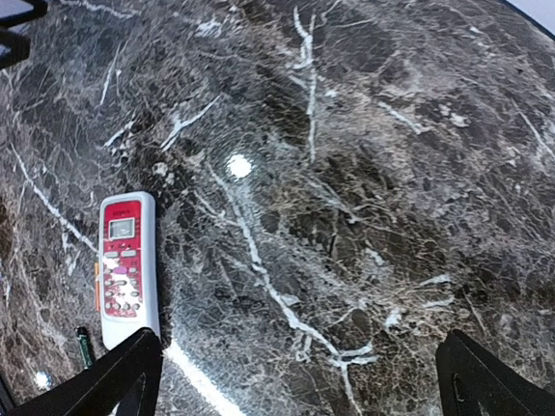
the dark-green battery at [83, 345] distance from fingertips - 10.1 in.
